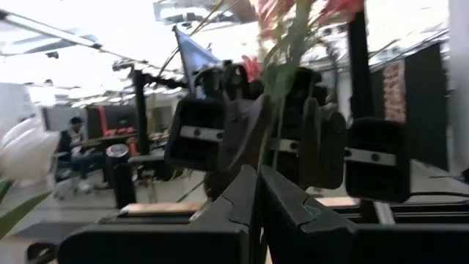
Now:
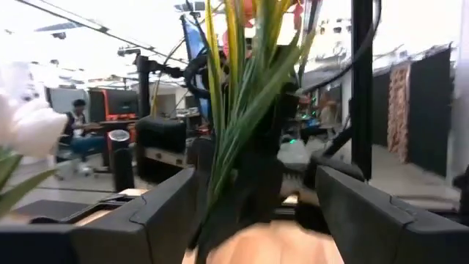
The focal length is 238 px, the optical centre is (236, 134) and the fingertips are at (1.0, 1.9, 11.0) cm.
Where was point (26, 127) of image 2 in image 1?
[13, 150]
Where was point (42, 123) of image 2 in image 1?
[31, 145]
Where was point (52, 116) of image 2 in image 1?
[41, 136]
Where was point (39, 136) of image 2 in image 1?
[29, 159]
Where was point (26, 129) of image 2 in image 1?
[14, 152]
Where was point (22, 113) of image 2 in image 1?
[10, 136]
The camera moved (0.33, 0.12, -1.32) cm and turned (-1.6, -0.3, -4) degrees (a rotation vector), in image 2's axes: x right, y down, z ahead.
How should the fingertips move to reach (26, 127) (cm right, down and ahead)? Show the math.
In image 1: (13, 150)
Lens distortion: small, but the point shifts too little to triangulate reliably
Depth ≈ 19.5 cm
Right of the camera ≈ -17.5 cm
Down from the camera ≈ -0.5 cm
Offset = (right, down, depth) − fingertips = (-17.5, -0.5, 19.5) − (1.0, 1.9, 11.0) = (-18.5, -2.4, 8.5) cm
Between the fingers? no
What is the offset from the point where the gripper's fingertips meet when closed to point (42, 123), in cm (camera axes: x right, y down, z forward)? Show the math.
In image 1: (31, 145)
Lens distortion: small
Without the rotation = (31, 145) rotated by (1.6, 0.3, 4) degrees = (33, 124)
Shift in x = 33 − 42 = -9 px, too small to triangulate
Depth ≈ 20.5 cm
Right of the camera ≈ -16.9 cm
Down from the camera ≈ -0.9 cm
Offset = (right, down, depth) − fingertips = (-16.9, -0.9, 20.5) − (1.0, 1.9, 11.0) = (-17.9, -2.8, 9.5) cm
Between the fingers? no
